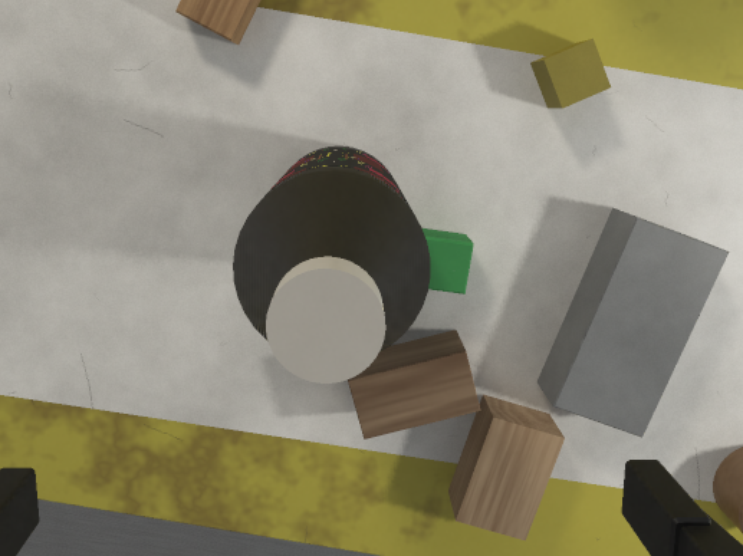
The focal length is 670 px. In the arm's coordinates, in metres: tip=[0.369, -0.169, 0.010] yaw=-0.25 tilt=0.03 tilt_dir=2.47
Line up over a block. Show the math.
Block: at (449, 260)
Where the gripper would land: (339, 365)
Offset right in the picture ≈ 0.052 m
Offset up in the picture ≈ -0.011 m (measured parallel to the ground, though from here the point appears above the landing spot)
Picture right, in the arm's axes = (cos(yaw), sin(yaw)) = (cos(-0.25), sin(-0.25)) = (0.969, -0.247)
Picture up, in the arm's axes = (-sin(yaw), cos(yaw)) = (0.247, 0.969)
Move = offset right · picture right + offset up · picture up = 0.052 · (0.969, -0.247) + (-0.011) · (0.247, 0.969) = (0.048, -0.024) m
Goal = tip + move = (0.369, -0.169) + (0.048, -0.024) = (0.417, -0.193) m
Length of the move = √(0.048² + (-0.024)²) = 0.054 m
Lined up already (within 0.02 m)? 0.054 ≥ 0.02, so no
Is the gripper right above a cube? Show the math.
Cube: at (571, 75)
Where the gripper would land: (339, 365)
Offset right in the picture ≈ 0.108 m
Offset up in the picture ≈ 0.079 m
Picture right, in the arm's axes = (cos(yaw), sin(yaw)) = (cos(-0.25), sin(-0.25)) = (0.969, -0.247)
Picture up, in the arm's axes = (-sin(yaw), cos(yaw)) = (0.247, 0.969)
Move = offset right · picture right + offset up · picture up = 0.108 · (0.969, -0.247) + 0.079 · (0.247, 0.969) = (0.124, 0.050) m
Goal = tip + move = (0.369, -0.169) + (0.124, 0.050) = (0.493, -0.119) m
Length of the move = √(0.124² + 0.050²) = 0.134 m
Lined up (within 0.02 m)? 0.134 ≥ 0.02, so no
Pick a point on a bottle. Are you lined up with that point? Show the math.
Bottle: at (332, 293)
Where the gripper would land: (339, 365)
Offset right in the picture ≈ -0.002 m
Offset up in the picture ≈ 0.018 m
Picture right, in the arm's axes = (cos(yaw), sin(yaw)) = (cos(-0.25), sin(-0.25)) = (0.969, -0.247)
Picture up, in the arm's axes = (-sin(yaw), cos(yaw)) = (0.247, 0.969)
Move = offset right · picture right + offset up · picture up = -0.002 · (0.969, -0.247) + 0.018 · (0.247, 0.969) = (0.003, 0.018) m
Goal = tip + move = (0.369, -0.169) + (0.003, 0.018) = (0.372, -0.151) m
Length of the move = √(0.003² + 0.018²) = 0.018 m
Lined up (within 0.02 m)? 0.018 < 0.02, so yes
